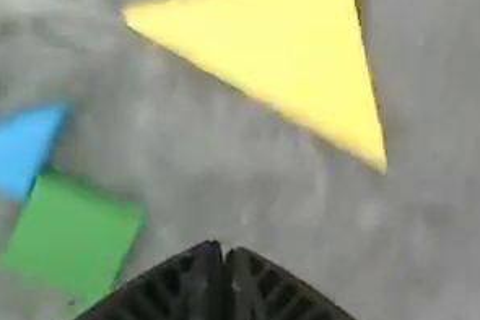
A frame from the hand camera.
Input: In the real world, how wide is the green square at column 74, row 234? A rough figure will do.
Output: Approximately 35 mm.
